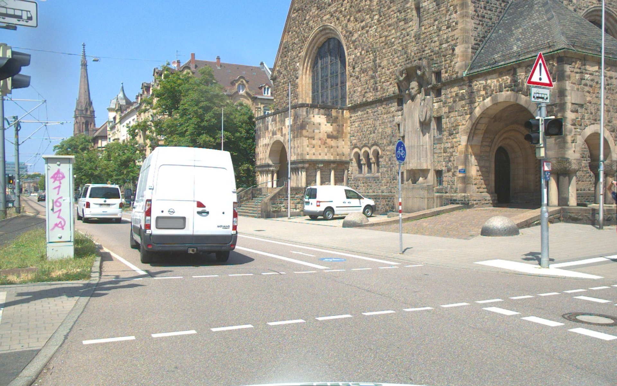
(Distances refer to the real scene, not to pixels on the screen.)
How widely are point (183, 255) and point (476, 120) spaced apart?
18.1 metres

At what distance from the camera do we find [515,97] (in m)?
23.1

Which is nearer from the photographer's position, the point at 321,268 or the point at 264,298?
the point at 264,298

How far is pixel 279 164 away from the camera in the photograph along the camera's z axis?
125 ft

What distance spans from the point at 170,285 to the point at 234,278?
129 centimetres

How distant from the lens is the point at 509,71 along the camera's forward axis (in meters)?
23.5

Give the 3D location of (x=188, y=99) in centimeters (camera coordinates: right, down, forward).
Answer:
(-1131, -779, 4683)

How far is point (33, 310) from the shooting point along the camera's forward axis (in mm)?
6707

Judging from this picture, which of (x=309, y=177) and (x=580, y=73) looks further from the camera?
(x=309, y=177)

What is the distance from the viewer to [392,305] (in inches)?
296

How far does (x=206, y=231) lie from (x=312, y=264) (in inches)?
106

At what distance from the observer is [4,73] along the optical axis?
6424 millimetres

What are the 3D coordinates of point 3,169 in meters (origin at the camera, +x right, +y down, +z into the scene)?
(-19.34, -1.22, 32.37)

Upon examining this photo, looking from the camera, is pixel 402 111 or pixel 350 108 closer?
pixel 402 111

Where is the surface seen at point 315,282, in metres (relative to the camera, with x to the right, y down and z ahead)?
(0.03, 1.64, 9.69)

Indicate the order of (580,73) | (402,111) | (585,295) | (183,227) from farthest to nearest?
(402,111), (580,73), (183,227), (585,295)

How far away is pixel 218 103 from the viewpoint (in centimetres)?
4484

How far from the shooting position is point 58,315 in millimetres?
6419

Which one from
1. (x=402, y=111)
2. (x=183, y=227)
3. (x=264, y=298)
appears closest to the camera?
(x=264, y=298)

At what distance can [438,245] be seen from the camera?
1597 cm

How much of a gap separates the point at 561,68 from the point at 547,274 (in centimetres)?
1329

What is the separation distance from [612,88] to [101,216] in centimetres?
2476

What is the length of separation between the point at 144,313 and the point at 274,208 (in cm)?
2529
